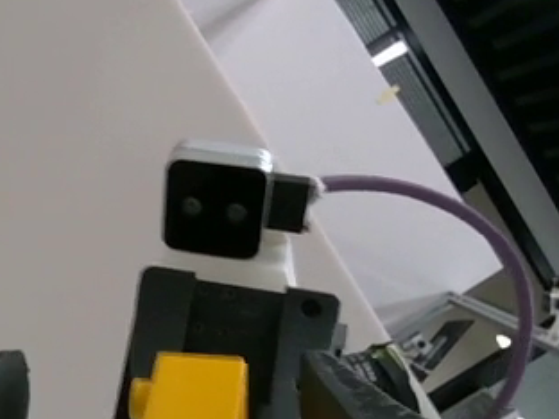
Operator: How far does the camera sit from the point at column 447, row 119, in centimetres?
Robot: ~411.7 centimeters
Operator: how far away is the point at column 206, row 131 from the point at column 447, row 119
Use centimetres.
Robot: ~356.9 centimeters
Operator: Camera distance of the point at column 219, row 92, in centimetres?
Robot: ~71.4 centimeters
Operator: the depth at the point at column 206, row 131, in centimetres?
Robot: ~71.2 centimeters
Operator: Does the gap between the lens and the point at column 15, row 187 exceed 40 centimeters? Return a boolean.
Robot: True
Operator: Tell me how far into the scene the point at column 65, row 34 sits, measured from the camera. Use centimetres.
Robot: ~68.8 centimeters
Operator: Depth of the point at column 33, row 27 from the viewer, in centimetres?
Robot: ~68.3 centimeters
